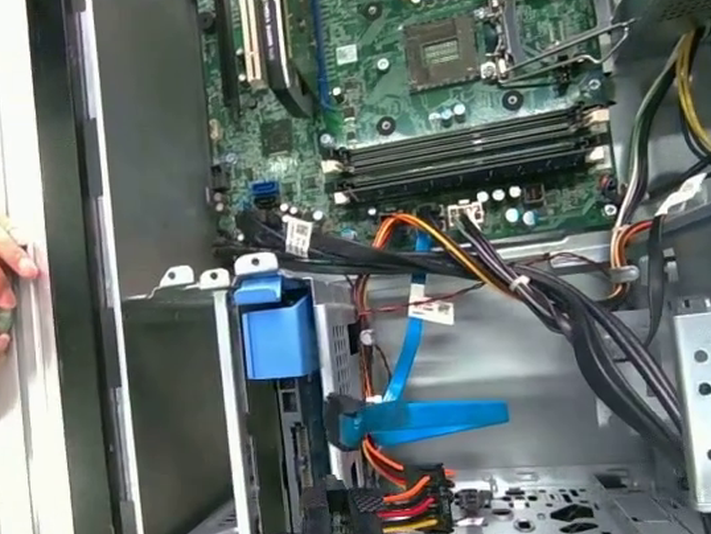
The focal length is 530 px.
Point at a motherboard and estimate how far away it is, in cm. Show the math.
Position in the image: (365, 106)
Endpoints: (209, 114), (608, 114)
Size in the image = 608 - 209 = 399 px
Real size ≈ 24.5 cm
Distance = focal length × real size / size in the image = 530 × 24.5 / 399 = 32.5 cm
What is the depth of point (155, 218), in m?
0.257
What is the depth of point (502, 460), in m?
0.328
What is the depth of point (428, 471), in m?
0.197
